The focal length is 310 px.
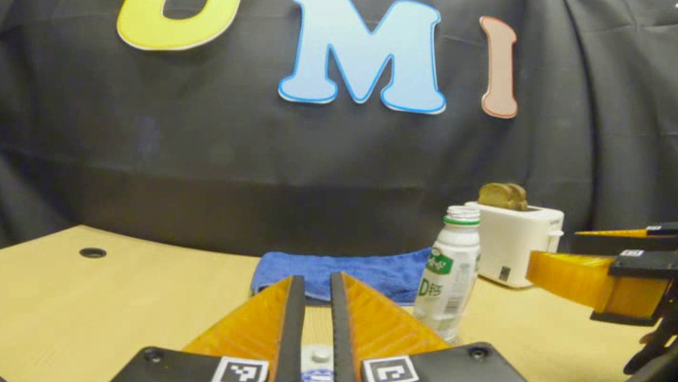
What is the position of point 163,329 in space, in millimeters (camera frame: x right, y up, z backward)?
(-213, -211, -305)

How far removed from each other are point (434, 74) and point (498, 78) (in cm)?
19.2

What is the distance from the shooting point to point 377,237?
0.691 m

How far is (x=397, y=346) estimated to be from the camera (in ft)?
0.285

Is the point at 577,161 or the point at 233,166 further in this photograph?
the point at 577,161

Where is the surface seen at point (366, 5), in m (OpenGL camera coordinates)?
(0.075, 0.496, -0.606)

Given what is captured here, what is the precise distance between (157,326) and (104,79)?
1.976ft

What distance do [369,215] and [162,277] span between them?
1.469 feet

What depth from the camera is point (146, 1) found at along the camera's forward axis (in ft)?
1.589

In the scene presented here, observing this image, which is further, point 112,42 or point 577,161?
point 577,161

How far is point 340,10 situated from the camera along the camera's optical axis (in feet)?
1.948

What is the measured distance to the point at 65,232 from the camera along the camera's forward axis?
1.618 ft

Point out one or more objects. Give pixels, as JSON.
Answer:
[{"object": "bottle", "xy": [449, 271]}, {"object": "white teapot lid", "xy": [316, 377]}]

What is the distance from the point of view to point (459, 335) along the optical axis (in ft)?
1.149

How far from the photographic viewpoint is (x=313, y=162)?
2.084 ft

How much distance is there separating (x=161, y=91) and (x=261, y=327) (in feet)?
2.095

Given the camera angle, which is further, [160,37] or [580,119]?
[580,119]

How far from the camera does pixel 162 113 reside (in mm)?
555
